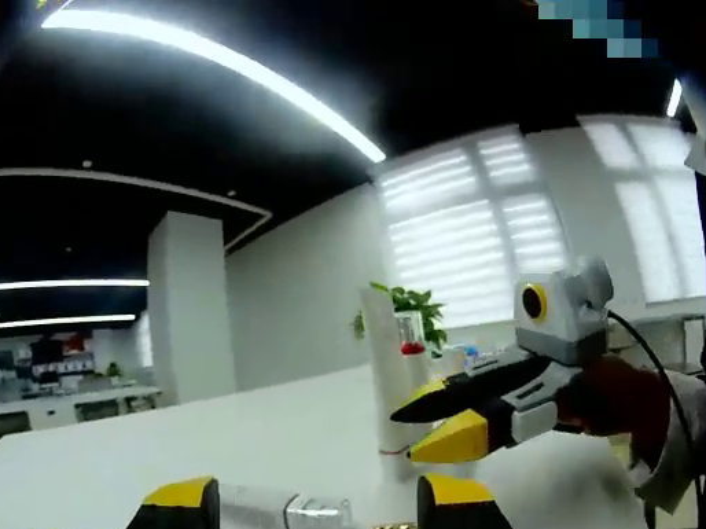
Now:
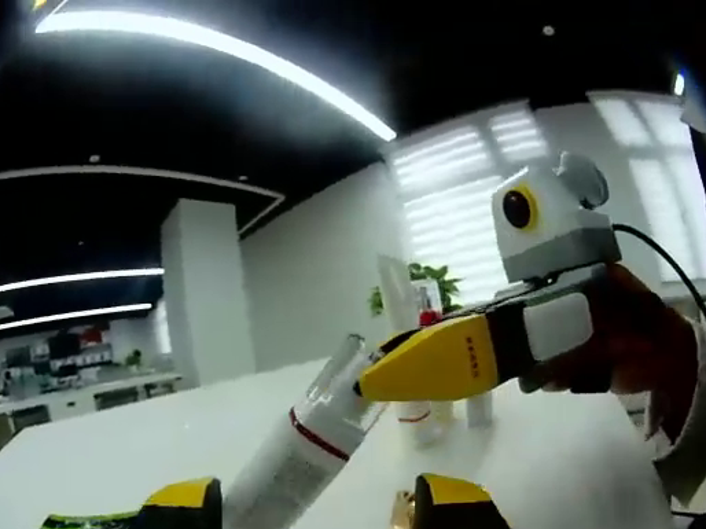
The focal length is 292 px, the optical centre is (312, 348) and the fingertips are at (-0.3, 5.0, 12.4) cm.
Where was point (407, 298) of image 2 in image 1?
[390, 332]
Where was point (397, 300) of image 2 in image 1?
[380, 333]
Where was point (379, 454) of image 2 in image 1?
[360, 482]
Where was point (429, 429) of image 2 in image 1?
[409, 462]
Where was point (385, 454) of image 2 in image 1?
[365, 483]
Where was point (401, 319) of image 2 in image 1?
[384, 351]
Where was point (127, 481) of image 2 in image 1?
[108, 501]
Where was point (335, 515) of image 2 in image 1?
out of view
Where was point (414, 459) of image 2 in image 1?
[394, 490]
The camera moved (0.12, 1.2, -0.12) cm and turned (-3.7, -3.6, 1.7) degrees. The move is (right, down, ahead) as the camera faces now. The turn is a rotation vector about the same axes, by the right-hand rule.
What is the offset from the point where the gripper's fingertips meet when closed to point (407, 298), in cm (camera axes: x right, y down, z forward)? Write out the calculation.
Match in image 1: (390, 332)
Lens distortion: too large to triangulate
Depth by eye: about 25.9 cm
Right of the camera: about 8.8 cm
Down from the camera: about -4.6 cm
From the fingertips = (right, down, depth) - fingertips = (8.8, -4.6, 25.9) - (-0.3, 5.0, 12.4) = (9.1, -9.6, 13.5) cm
Is that point where the fingertips would close? no
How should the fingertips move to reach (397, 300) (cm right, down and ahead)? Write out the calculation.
Match in image 1: (380, 333)
Lens distortion: too large to triangulate
Depth by eye: about 24.9 cm
Right of the camera: about 7.5 cm
Down from the camera: about -4.2 cm
From the fingertips = (right, down, depth) - fingertips = (7.5, -4.2, 24.9) - (-0.3, 5.0, 12.4) = (7.8, -9.2, 12.5) cm
Is that point where the fingertips would close? no
